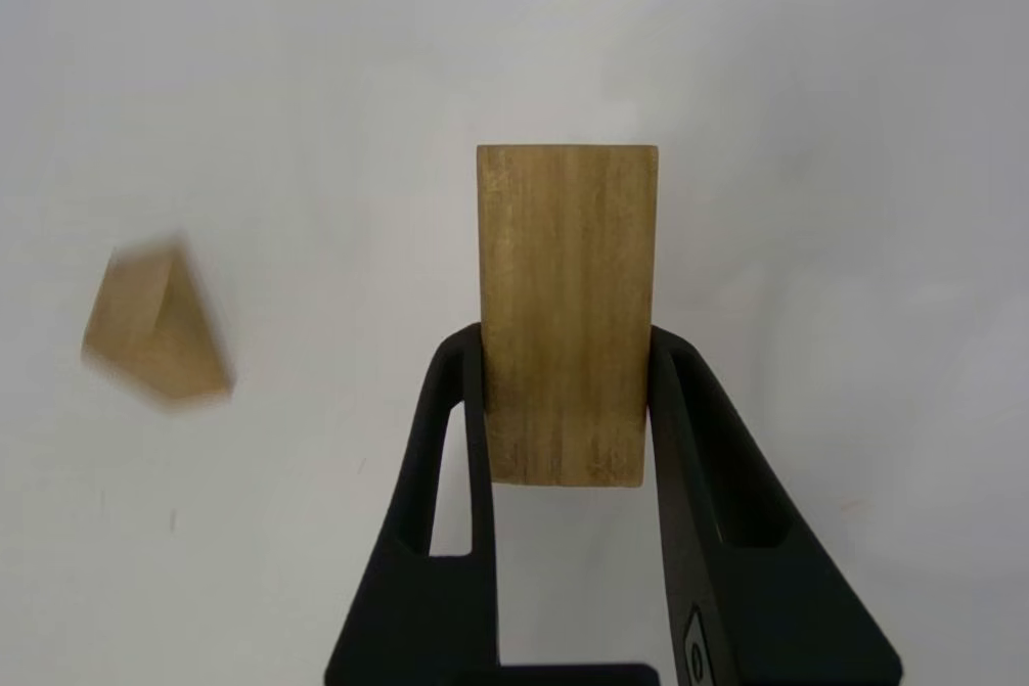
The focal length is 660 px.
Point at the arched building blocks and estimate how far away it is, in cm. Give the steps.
Position in the image: (568, 307)
Edge pixels: (567, 145), (567, 486)
Span in the image = 486 - 145 = 341 px
Actual span ~ 5.8 cm
Distance from the camera = focal length * actual span / span in the image = 660 * 5.8 / 341 = 11.2 cm
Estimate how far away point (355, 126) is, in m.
0.17
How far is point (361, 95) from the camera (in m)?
0.17
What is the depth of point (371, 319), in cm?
18.8
